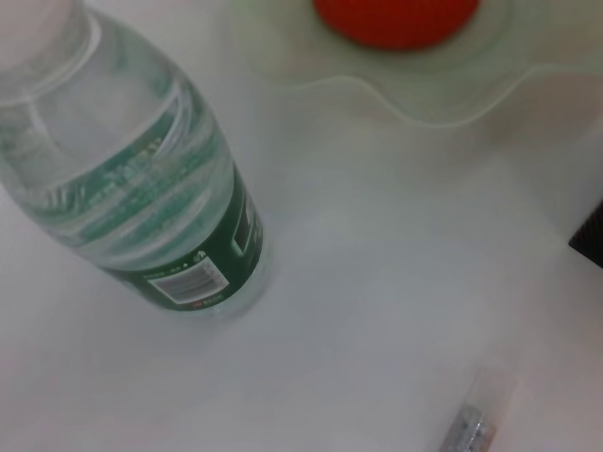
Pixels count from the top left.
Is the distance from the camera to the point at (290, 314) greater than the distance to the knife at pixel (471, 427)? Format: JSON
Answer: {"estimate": true}
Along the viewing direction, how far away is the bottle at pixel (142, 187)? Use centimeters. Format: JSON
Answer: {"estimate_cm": 15.3}
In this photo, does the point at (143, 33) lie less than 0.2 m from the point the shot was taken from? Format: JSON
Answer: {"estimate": false}
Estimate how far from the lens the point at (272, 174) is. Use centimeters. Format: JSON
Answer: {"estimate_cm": 27.7}
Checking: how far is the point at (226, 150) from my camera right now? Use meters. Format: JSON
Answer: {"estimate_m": 0.184}
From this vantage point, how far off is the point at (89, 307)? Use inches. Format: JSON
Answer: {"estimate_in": 10.2}
